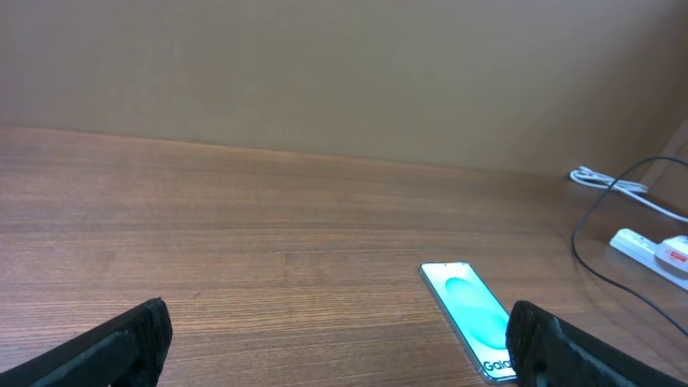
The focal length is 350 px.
The image puts the surface at <592, 256> at a depth of 52.8 cm.
Between the surface at <639, 309> and the surface at <424, 266>, the distance is 28.7 cm.
From where the picture was taken, the surface at <590, 259> is about 51.8 cm away.
Between the surface at <424, 266> and the surface at <536, 237>, the object deeper in the scene is the surface at <536, 237>.
Between the surface at <421, 203> and the surface at <147, 171>, the one that lies farther from the camera is the surface at <421, 203>.
The depth at the surface at <639, 309> is 43.5 cm.
